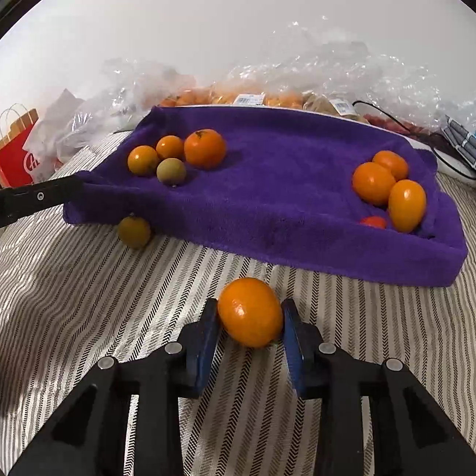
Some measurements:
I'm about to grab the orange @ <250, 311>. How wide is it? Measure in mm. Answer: 30
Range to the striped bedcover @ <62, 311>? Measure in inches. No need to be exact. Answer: 5
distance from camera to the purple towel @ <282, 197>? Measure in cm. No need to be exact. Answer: 18
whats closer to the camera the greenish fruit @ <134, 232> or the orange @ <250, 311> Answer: orange
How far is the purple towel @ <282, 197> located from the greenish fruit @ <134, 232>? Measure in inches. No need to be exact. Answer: 5
